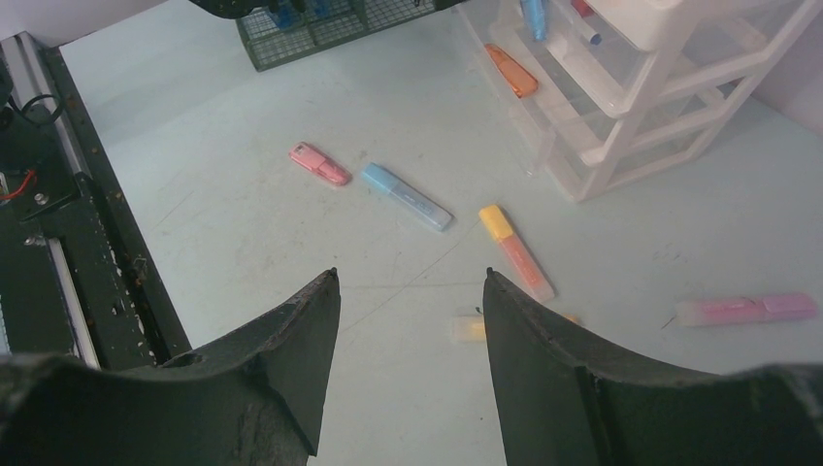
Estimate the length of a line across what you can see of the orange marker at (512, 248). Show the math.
True size ≈ 11.3 cm
Edges: (486, 207), (546, 300)
Size in pixels = √((546 - 486)² + (300 - 207)²) = 111 px
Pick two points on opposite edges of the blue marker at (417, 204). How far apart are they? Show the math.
True size ≈ 11.7 cm
Edges: (365, 168), (448, 225)
Size in pixels = √((448 - 365)² + (225 - 168)²) = 101 px
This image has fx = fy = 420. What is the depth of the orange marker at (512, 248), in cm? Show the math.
Distance = focal length × true size / size in pixels = 420 × 11.3 / 111 = 42.8 cm
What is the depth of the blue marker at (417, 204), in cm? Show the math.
Distance = focal length × true size / size in pixels = 420 × 11.7 / 101 = 48.7 cm
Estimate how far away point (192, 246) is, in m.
0.470
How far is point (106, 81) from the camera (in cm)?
61.8
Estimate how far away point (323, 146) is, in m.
0.526
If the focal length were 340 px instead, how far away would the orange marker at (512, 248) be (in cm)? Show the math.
Distance = focal length × true size / size in pixels = 340 × 11.3 / 111 = 34.6 cm
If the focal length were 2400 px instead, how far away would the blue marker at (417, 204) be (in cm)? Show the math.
Distance = focal length × true size / size in pixels = 2400 × 11.7 / 101 = 278.0 cm
